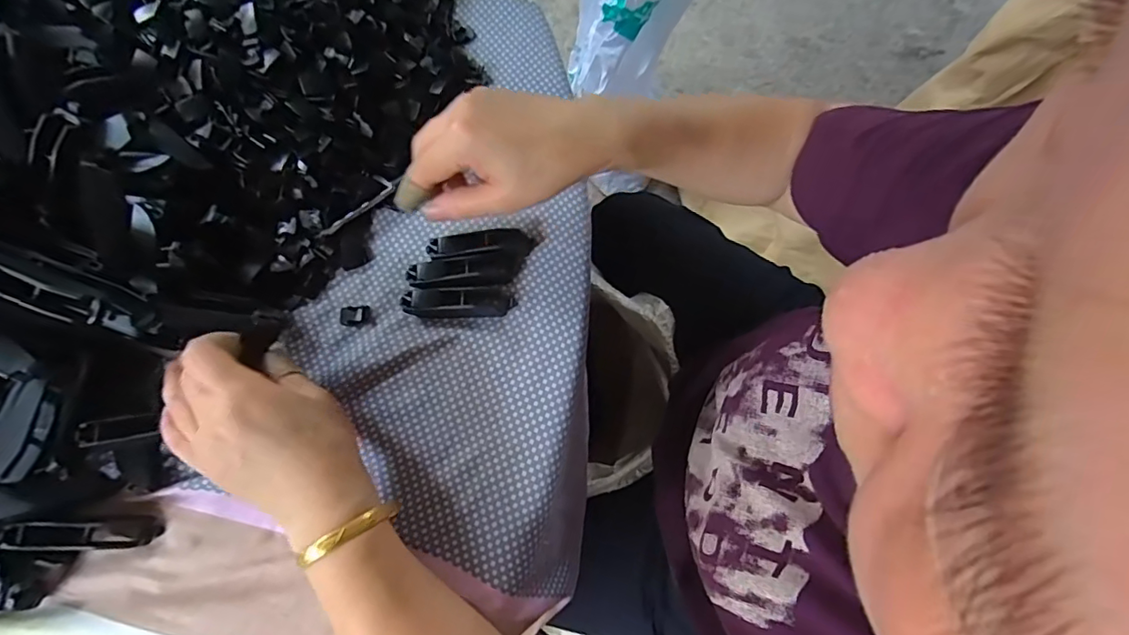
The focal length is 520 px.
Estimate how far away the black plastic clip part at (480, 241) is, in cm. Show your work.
Edge pixels: (429, 243), (535, 242)
Real size ≈ 7.6 cm
Apparent size = √((535 − 429)² + (243 − 242)²) = 106 px
Depth = focal length × real size / apparent size = 520 × 7.6 / 106 = 37.3 cm
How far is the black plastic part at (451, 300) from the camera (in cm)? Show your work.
Edge pixels: (400, 304), (516, 301)
Real size ≈ 8.0 cm
Apparent size = √((516 − 400)² + (304 − 301)²) = 116 px
Depth = focal length × real size / apparent size = 520 × 8.0 / 116 = 35.9 cm
